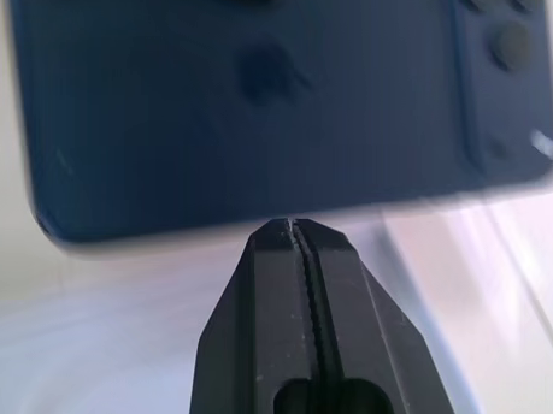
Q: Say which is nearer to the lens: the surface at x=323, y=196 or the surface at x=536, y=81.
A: In the comparison between the surface at x=323, y=196 and the surface at x=536, y=81, the closer to the camera is the surface at x=323, y=196.
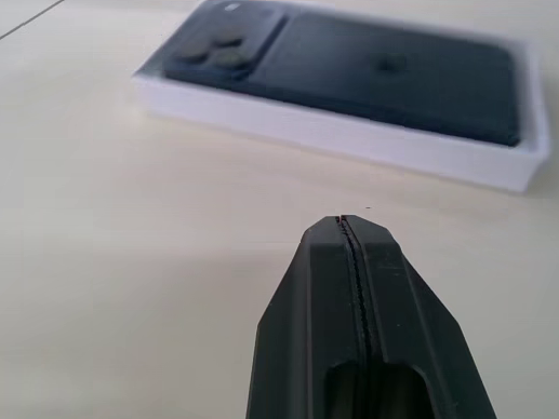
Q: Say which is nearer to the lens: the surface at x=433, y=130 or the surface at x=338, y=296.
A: In the comparison between the surface at x=433, y=130 and the surface at x=338, y=296, the closer to the camera is the surface at x=338, y=296.
